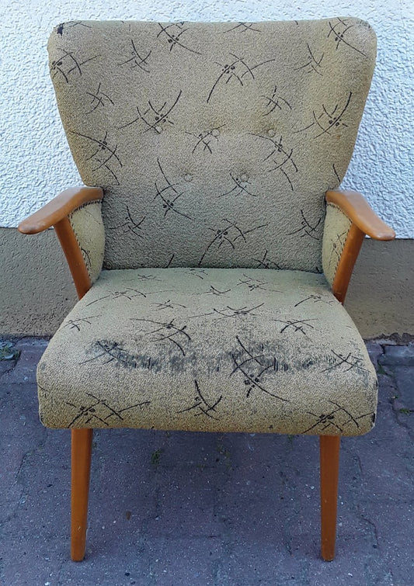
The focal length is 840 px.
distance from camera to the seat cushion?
131 cm.
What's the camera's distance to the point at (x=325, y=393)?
128 cm.
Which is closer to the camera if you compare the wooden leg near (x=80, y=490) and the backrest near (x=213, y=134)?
The wooden leg.
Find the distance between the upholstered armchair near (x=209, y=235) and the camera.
170 cm.
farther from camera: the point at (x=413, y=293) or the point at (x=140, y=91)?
The point at (x=413, y=293).
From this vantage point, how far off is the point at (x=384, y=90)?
185 cm.
